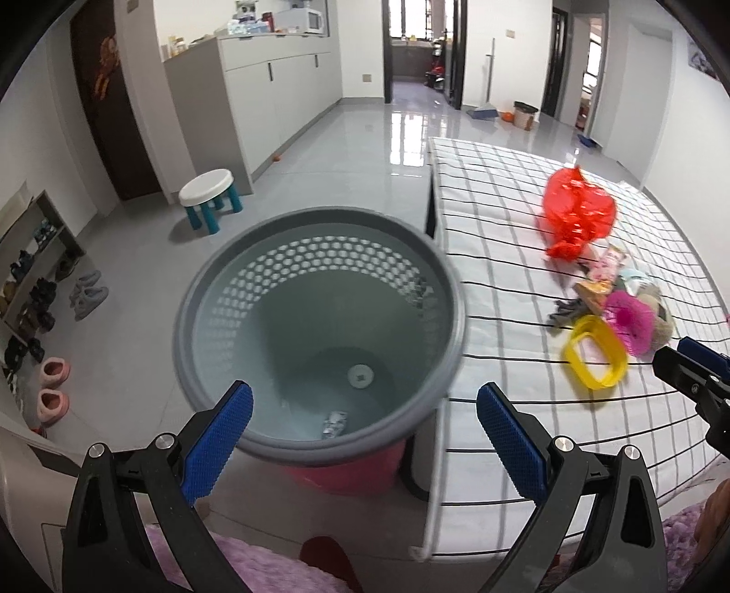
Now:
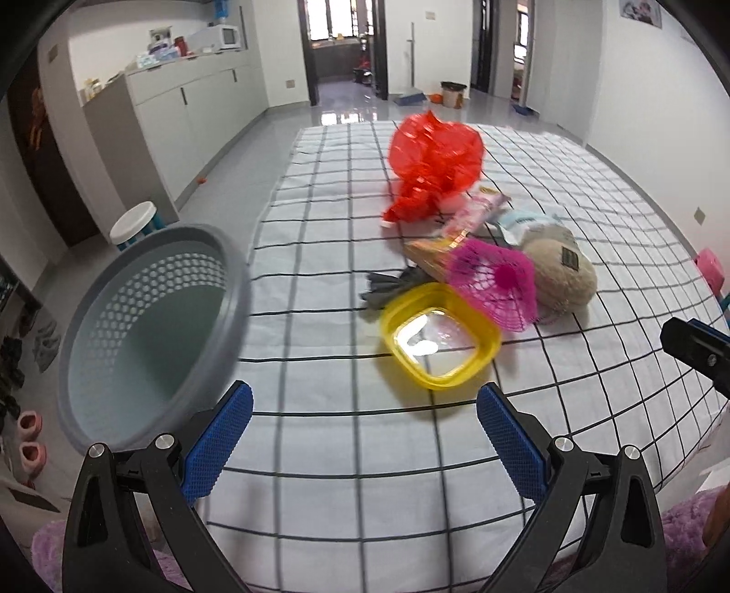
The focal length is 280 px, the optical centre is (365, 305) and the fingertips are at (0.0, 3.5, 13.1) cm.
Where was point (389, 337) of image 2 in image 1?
[567, 349]
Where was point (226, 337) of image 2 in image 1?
[462, 335]
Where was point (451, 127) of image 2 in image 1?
[594, 189]
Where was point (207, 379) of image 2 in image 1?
[454, 371]
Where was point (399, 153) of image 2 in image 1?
[555, 199]
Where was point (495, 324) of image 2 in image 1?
[624, 350]
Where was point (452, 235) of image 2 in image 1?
[600, 281]
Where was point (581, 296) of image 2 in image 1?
[664, 339]
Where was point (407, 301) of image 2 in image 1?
[578, 325]
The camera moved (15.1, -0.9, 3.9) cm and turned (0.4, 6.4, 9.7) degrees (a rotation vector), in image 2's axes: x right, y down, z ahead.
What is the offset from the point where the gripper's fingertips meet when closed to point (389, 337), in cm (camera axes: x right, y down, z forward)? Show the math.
Match in image 1: (567, 349)
Lens distortion: too large to triangulate
Depth by eye ~ 17.6 cm
Right of the camera = (x - centre x) * depth / focal length = (389 - 365) * 17.6 / 280 = 1.5 cm
Down from the camera = (y - centre y) * depth / focal length = (337 - 305) * 17.6 / 280 = 2.0 cm
Offset = (right, down, depth) - fingertips = (1.5, 2.0, 17.6) - (0.0, 3.5, 13.1) = (1.5, -1.5, 4.5) cm
Is that point where the fingertips would close? no
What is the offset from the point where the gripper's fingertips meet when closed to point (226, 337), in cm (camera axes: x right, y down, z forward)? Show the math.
Match in image 1: (462, 335)
Lens distortion: too large to triangulate
Depth by eye ~ 17.5 cm
Right of the camera ~ -9.6 cm
Down from the camera ~ 2.2 cm
Offset = (right, down, depth) - fingertips = (-9.6, 2.2, 17.5) - (0.0, 3.5, 13.1) = (-9.6, -1.3, 4.4) cm
Is that point where the fingertips would close? no
